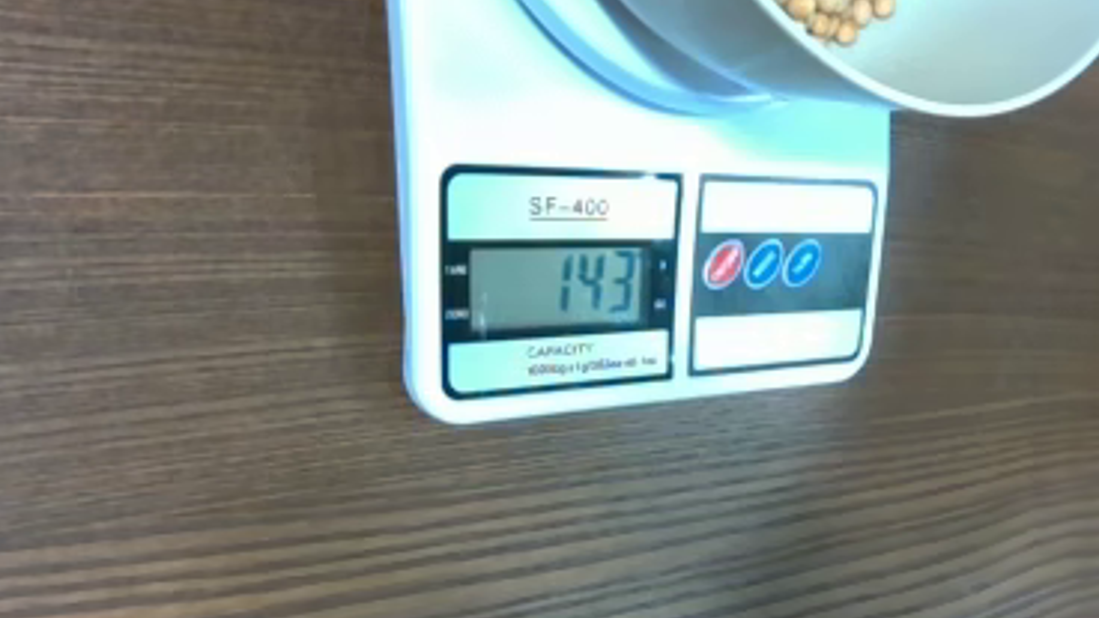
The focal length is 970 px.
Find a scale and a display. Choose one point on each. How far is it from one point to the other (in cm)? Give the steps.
Scale: pixel (640, 204), depth ≈ 25.1 cm
Display: pixel (542, 285), depth ≈ 24.1 cm
Gap across the image ≈ 3.3 cm
Depth gap = 25.1 − 24.1 = 1.0 cm
Total distance = √(gap across the image² + depth gap²) = √(3.3² + 1.0²) = 3.4 cm
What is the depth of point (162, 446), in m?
0.22
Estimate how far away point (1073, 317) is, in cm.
39.4
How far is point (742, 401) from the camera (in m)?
0.30
